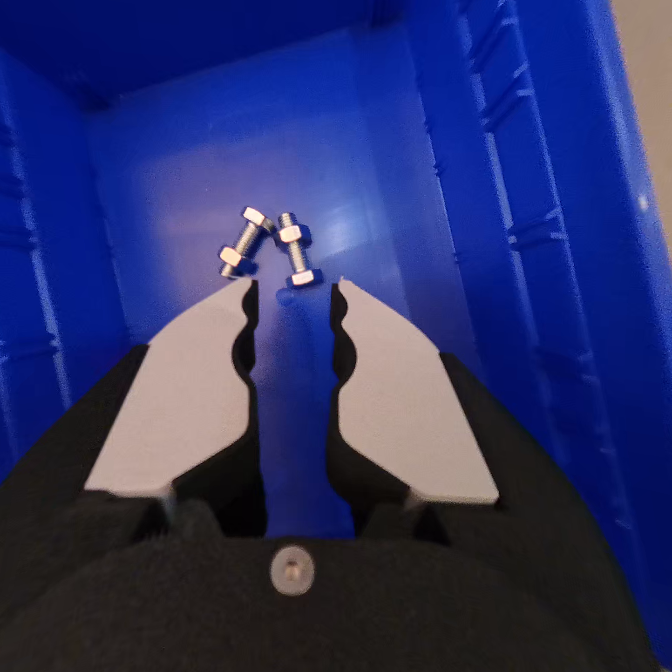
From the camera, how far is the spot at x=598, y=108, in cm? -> about 10.1 cm
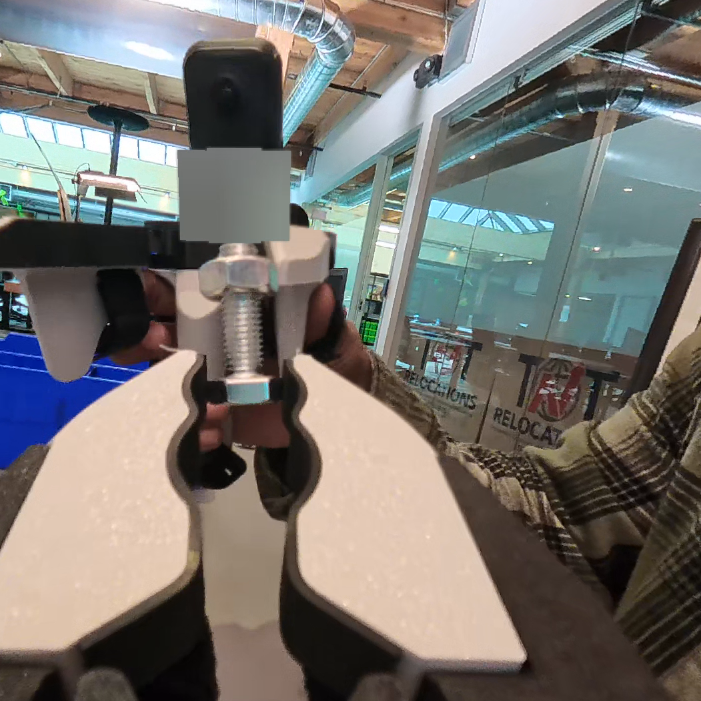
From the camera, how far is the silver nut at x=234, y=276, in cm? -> about 12.6 cm
